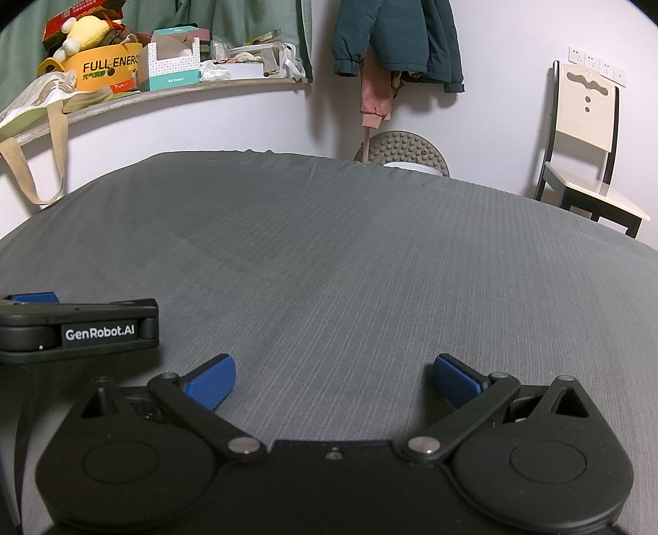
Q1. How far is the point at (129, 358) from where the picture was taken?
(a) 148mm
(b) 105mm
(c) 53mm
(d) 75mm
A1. a

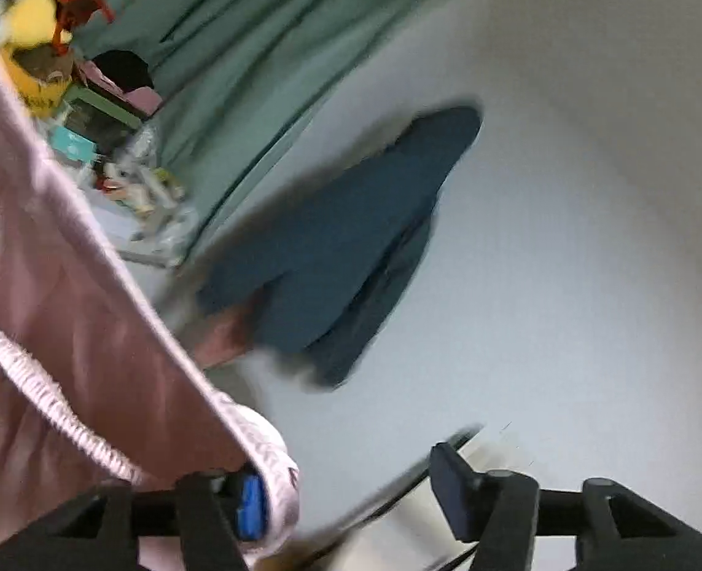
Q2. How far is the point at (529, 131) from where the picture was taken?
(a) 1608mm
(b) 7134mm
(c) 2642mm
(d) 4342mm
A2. a

